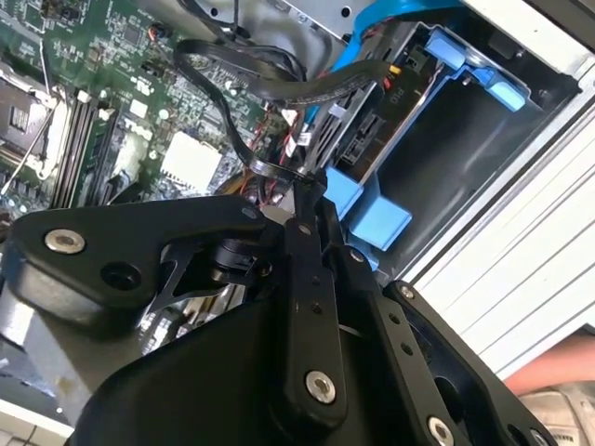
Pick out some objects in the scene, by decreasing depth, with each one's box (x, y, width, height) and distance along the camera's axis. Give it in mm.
white heat sink: [161, 132, 61, 60], 332 mm
green motherboard: [0, 0, 266, 216], 326 mm
blue plastic drive bracket: [348, 176, 64, 75], 195 mm
blue plastic drive bracket: [324, 166, 40, 54], 187 mm
blue plastic drive bracket: [425, 29, 105, 83], 147 mm

